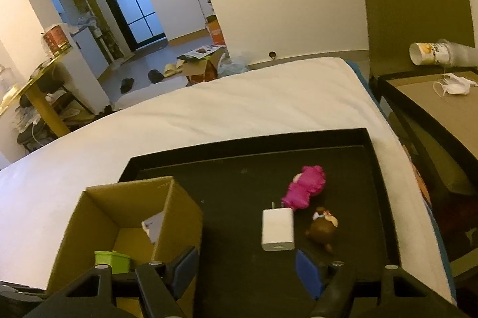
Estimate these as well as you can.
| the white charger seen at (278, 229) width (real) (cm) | 3.7 |
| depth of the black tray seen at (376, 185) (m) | 0.291 |
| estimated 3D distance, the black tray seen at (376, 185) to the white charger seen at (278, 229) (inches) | 5.6 |
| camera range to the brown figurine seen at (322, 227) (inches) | 10.2 |
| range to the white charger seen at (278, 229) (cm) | 28.1 |
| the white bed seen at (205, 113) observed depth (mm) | 495 |
